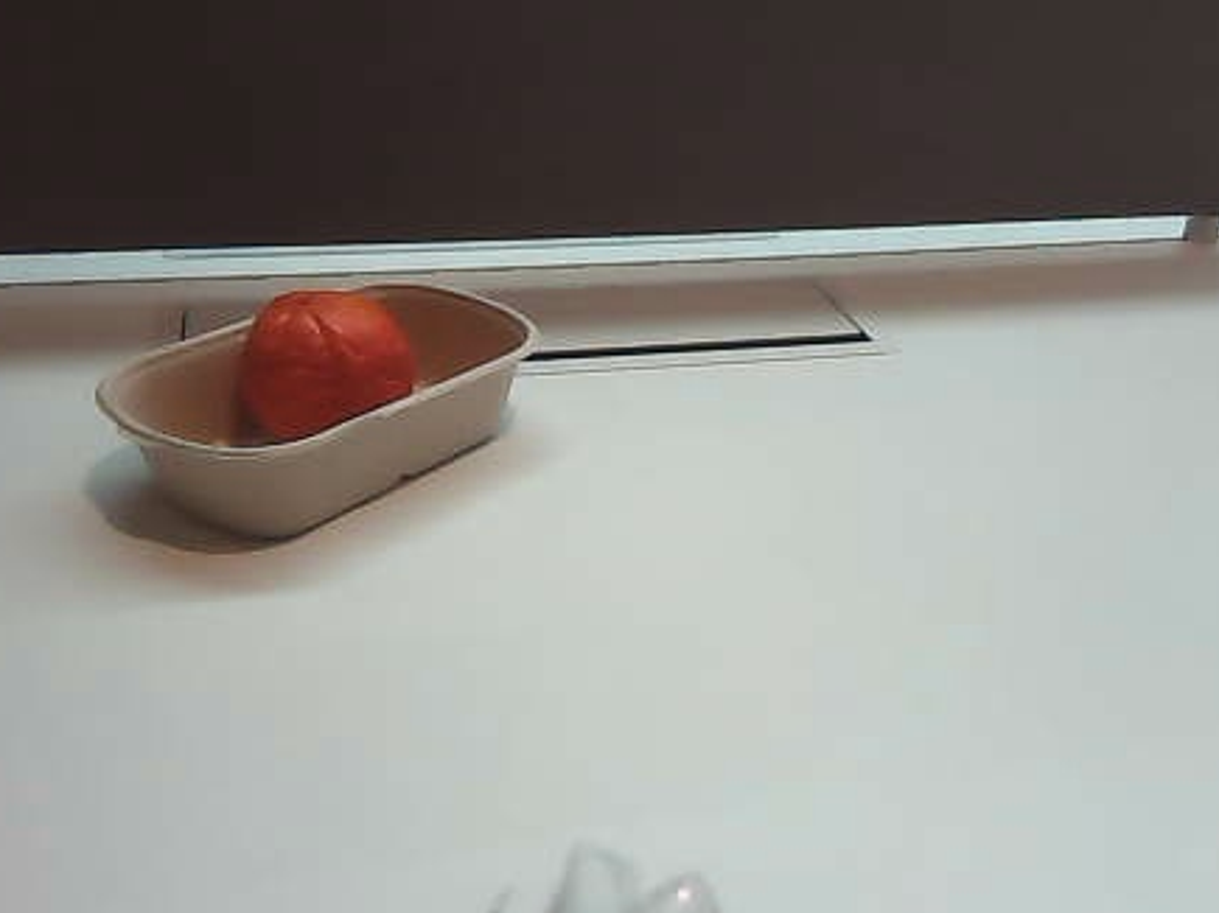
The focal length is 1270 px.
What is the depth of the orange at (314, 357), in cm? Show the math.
True size ≈ 7.6 cm
Opposite edges: (232, 391), (399, 324)
Size in pixels = √((399 - 232)² + (391 - 324)²) = 180 px
Depth = focal length × true size / size in pixels = 1270 × 7.6 / 180 = 53.6 cm
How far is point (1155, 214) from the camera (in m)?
0.873
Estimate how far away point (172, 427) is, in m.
0.539
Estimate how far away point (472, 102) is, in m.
0.711
